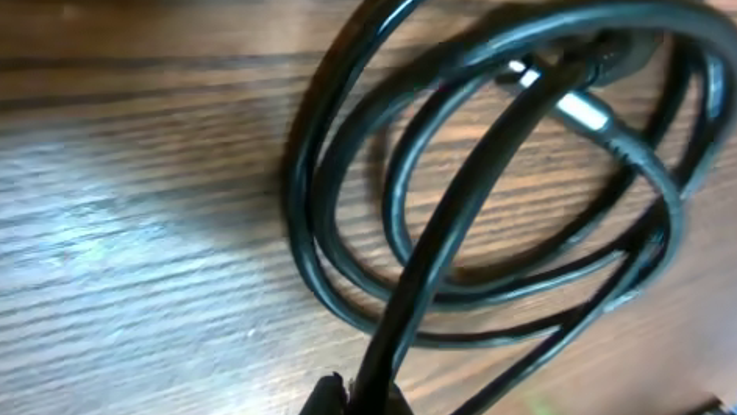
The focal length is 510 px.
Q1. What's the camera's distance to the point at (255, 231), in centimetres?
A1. 10.1

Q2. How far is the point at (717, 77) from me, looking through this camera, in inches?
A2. 5.0

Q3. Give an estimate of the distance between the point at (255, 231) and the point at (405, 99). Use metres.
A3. 0.039

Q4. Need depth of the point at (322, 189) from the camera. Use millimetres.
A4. 99

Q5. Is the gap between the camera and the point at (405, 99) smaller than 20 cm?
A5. yes

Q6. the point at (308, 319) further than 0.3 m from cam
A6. no

